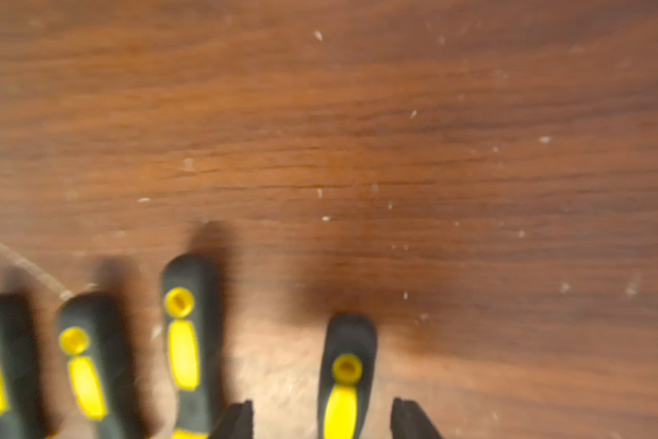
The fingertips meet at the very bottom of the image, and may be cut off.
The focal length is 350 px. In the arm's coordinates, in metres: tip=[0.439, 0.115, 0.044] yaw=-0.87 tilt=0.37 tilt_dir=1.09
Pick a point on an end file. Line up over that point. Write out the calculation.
End file: at (339, 418)
Going straight down, the gripper lands at: (325, 406)
Error right in the picture ≈ 0.005 m
Error up in the picture ≈ -0.004 m
Picture right, in the arm's axes = (cos(yaw), sin(yaw)) = (cos(-0.87), sin(-0.87)) = (0.645, -0.764)
Picture up, in the arm's axes = (-sin(yaw), cos(yaw)) = (0.764, 0.645)
Move = error right × picture right + error up × picture up = 0.005 × (0.645, -0.764) + (-0.004) × (0.764, 0.645) = (0.000, -0.006) m
Goal = tip + move = (0.439, 0.115) + (0.000, -0.006) = (0.439, 0.109) m
Distance to move = √(0.000² + (-0.006)²) = 0.006 m
Lined up before the move (within 0.02 m)? 0.006 < 0.02, so yes
